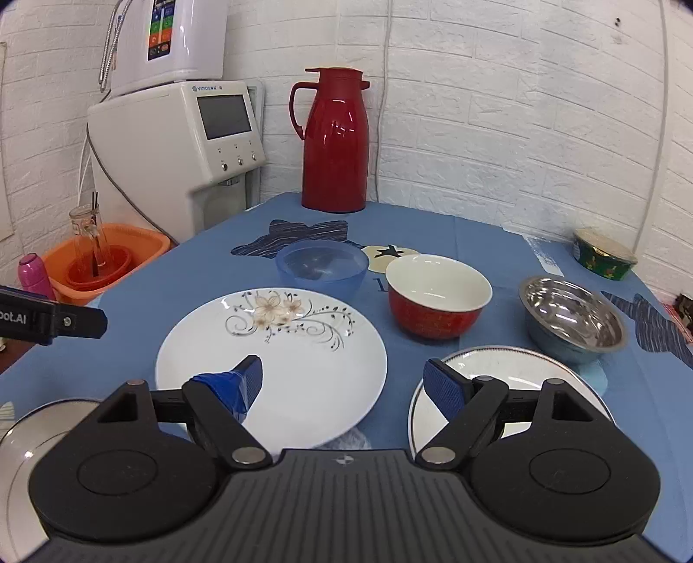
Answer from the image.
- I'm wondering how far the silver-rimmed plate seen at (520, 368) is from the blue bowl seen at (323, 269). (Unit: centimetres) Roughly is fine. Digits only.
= 24
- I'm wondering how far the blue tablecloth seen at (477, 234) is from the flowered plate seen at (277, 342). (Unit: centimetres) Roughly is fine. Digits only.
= 46
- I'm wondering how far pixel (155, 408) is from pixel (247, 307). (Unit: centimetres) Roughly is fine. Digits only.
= 23
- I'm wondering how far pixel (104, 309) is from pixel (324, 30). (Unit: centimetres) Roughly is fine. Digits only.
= 69
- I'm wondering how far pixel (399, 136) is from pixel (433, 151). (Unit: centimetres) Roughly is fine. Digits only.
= 8
